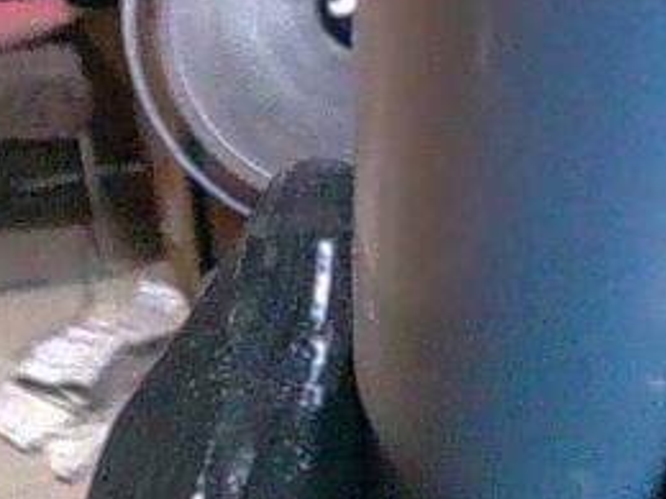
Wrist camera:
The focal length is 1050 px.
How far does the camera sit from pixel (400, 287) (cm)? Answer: Approximately 5.7 centimeters.
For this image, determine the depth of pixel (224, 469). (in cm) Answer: Approximately 6.0 centimeters.
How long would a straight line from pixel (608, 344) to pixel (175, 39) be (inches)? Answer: It comes to 36.2 inches.
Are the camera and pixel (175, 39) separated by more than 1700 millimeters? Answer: Nope
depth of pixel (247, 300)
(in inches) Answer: 2.7 inches.
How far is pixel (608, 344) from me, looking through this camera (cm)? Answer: Estimated at 5.5 centimeters.
